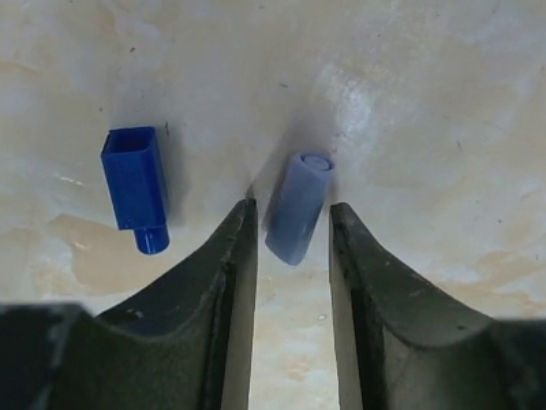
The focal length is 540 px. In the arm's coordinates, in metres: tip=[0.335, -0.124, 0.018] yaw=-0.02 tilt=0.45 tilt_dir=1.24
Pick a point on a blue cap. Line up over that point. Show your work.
Blue cap: pixel (131, 157)
Spot straight below the gripper: (295, 217)
Offset right in the image ≈ -0.041 m
Offset up in the image ≈ 0.026 m
Image right, in the arm's axes = (cos(yaw), sin(yaw)) = (cos(-0.02), sin(-0.02)) = (1.000, -0.020)
Image up, in the arm's axes = (-sin(yaw), cos(yaw)) = (0.020, 1.000)
Move = offset right · image right + offset up · image up = -0.041 · (1.000, -0.020) + 0.026 · (0.020, 1.000) = (-0.040, 0.027) m
Goal = tip + move = (0.335, -0.124) + (-0.040, 0.027) = (0.295, -0.097) m
Distance to move = √((-0.040)² + 0.027²) = 0.048 m
Lined up before the move (within 0.02 m)? 0.048 ≥ 0.02, so no
